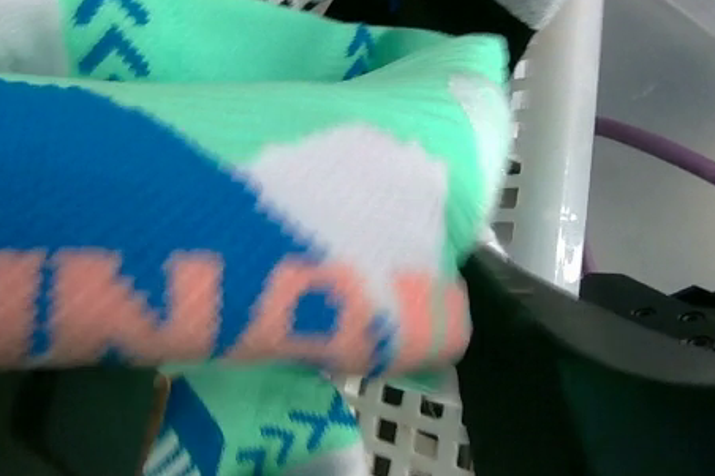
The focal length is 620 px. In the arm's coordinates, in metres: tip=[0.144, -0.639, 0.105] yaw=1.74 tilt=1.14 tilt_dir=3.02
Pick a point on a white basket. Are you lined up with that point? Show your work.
White basket: at (415, 434)
Where the gripper would land if it went straight down: (178, 250)
Gap right in the picture ≈ 0.048 m
Gap up in the picture ≈ -0.054 m
Picture right, in the arm's axes = (cos(yaw), sin(yaw)) = (cos(1.74), sin(1.74)) = (-0.168, 0.986)
Picture up, in the arm's axes = (-sin(yaw), cos(yaw)) = (-0.986, -0.168)
Move = gap right × picture right + gap up × picture up = 0.048 × (-0.168, 0.986) + (-0.054) × (-0.986, -0.168) = (0.045, 0.056) m
Target = tip + move = (0.144, -0.639) + (0.045, 0.056) = (0.189, -0.583) m
Length of the move = √(0.045² + 0.056²) = 0.072 m
Lined up (within 0.02 m)? 0.072 ≥ 0.02, so no
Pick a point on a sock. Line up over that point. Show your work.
Sock: at (157, 239)
Where the gripper would land if it went straight down: (178, 250)
Gap right in the picture ≈ -0.054 m
Gap up in the picture ≈ -0.006 m
Picture right, in the arm's axes = (cos(yaw), sin(yaw)) = (cos(1.74), sin(1.74)) = (-0.168, 0.986)
Picture up, in the arm's axes = (-sin(yaw), cos(yaw)) = (-0.986, -0.168)
Move = gap right × picture right + gap up × picture up = -0.054 × (-0.168, 0.986) + (-0.006) × (-0.986, -0.168) = (0.015, -0.052) m
Target = tip + move = (0.144, -0.639) + (0.015, -0.052) = (0.159, -0.691) m
Length of the move = √(0.015² + (-0.052)²) = 0.054 m
Lined up to begin with (within 0.02 m)? 0.054 ≥ 0.02, so no
